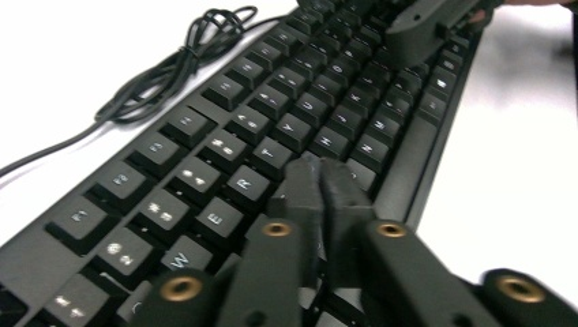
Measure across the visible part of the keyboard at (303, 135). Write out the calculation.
Real span ≈ 24.5 cm
Endpoints: (24, 229), (464, 82)
Span in the image = √((464 - 24)² + (229 - 82)²) = 464 px
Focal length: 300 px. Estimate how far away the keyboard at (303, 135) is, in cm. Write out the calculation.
Depth = focal length × real span / span in the image = 300 × 24.5 / 464 = 15.8 cm
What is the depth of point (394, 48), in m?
0.13
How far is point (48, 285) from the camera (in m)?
0.10
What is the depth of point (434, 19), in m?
0.13
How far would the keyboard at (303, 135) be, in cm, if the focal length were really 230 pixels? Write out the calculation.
Depth = focal length × real span / span in the image = 230 × 24.5 / 464 = 12.1 cm
